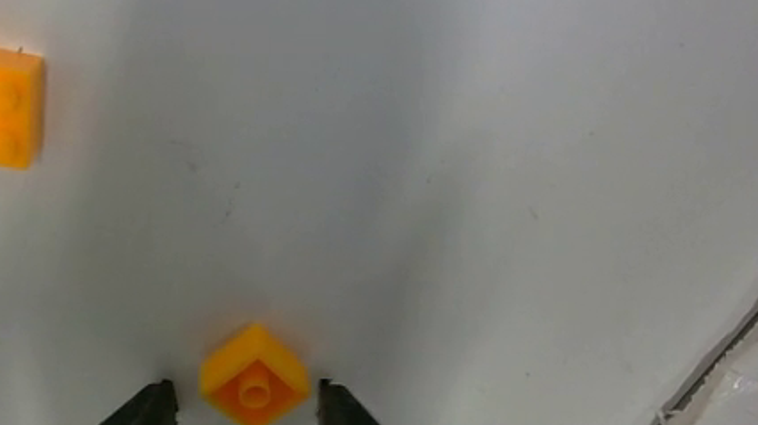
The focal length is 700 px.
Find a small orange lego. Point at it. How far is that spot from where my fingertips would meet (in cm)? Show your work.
Where the fingertips would meet: pixel (243, 397), depth ≈ 14.9 cm
Small orange lego: pixel (251, 379), depth ≈ 13.9 cm
Ahead = object depth - fingertip depth = 13.9 - 14.9 = -1.0 cm
Right of the fingertips ≈ 0.2 cm
Down from the fingertips ≈ -0.5 cm
Total distance = sqrt(ahead^2 + right^2 + down^2) = sqrt((-1.0)^2 + 0.2^2 + (-0.5)^2) = 1.1 cm
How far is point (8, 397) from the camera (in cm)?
14.7
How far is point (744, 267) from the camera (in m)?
0.143
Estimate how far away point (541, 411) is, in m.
0.161
